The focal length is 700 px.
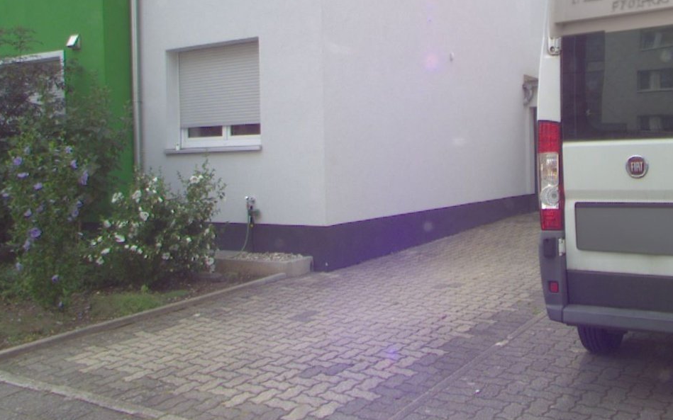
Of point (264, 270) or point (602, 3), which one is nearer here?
point (602, 3)

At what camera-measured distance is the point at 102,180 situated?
26.4 ft

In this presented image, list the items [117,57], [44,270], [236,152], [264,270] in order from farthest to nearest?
[117,57] > [236,152] > [264,270] > [44,270]

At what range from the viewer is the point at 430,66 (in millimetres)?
9987

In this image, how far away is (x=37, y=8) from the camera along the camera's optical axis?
10.2m

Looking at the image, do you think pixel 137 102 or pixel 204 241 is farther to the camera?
pixel 137 102

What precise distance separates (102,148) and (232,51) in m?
2.08

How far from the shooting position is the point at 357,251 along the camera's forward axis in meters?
8.62

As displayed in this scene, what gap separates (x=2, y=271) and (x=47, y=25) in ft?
12.7

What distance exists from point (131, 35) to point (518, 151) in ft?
23.2

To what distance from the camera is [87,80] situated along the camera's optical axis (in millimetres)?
9697

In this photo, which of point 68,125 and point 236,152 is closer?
point 68,125

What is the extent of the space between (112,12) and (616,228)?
776 centimetres

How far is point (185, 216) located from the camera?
7.48m

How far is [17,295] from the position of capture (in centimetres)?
729

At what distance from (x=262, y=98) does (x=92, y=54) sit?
2.66 m

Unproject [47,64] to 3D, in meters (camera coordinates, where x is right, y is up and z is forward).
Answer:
(-3.93, 1.93, 9.85)

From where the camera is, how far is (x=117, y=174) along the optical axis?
9558 mm

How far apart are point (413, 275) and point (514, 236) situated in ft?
10.8

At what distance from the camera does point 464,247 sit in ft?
31.6

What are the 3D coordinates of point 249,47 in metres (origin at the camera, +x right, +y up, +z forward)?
(-1.10, 2.00, 8.90)

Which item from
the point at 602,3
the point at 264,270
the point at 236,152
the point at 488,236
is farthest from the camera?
the point at 488,236

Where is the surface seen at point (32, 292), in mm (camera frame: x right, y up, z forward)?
(-2984, -766, 7308)
